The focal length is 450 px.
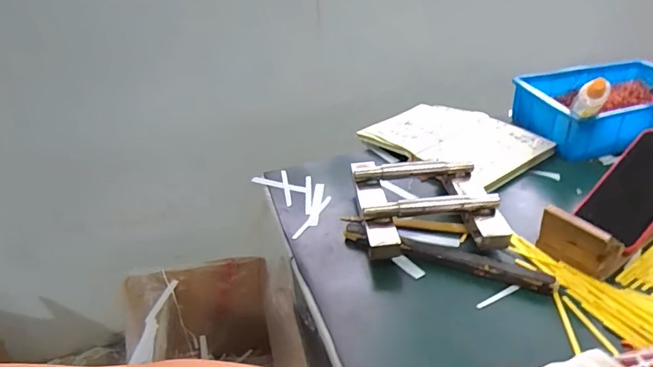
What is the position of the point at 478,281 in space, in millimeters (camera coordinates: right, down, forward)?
(182, 117, 541)

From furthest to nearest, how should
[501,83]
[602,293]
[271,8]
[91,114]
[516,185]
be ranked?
[501,83] → [91,114] → [271,8] → [516,185] → [602,293]

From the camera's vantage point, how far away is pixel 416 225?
0.63 metres

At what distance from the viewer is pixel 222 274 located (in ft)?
3.42

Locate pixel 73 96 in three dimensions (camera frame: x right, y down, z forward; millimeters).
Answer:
(-966, -332, 1727)

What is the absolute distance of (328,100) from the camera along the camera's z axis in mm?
2027

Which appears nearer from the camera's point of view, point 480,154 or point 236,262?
point 480,154

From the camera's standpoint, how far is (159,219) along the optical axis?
3.969 feet

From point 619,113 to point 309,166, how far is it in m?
0.50

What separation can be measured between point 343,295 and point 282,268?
1.920 ft

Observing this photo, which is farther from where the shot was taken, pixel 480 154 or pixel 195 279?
pixel 195 279

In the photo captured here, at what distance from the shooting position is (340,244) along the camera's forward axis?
0.62 meters

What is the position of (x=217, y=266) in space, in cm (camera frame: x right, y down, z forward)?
(-24.9, 18.9, 103.4)

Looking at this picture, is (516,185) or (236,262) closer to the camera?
(516,185)

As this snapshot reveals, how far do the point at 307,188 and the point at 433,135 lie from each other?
252 millimetres

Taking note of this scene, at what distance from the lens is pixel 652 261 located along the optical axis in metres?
0.54

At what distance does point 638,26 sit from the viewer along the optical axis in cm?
181.7

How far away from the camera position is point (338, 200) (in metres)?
0.70

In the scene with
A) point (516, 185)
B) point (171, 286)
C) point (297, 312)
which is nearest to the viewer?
point (516, 185)

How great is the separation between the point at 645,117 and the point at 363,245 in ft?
1.67

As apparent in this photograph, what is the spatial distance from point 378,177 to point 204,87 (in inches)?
54.18

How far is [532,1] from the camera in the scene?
5.916 feet

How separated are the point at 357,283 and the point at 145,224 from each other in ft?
2.76
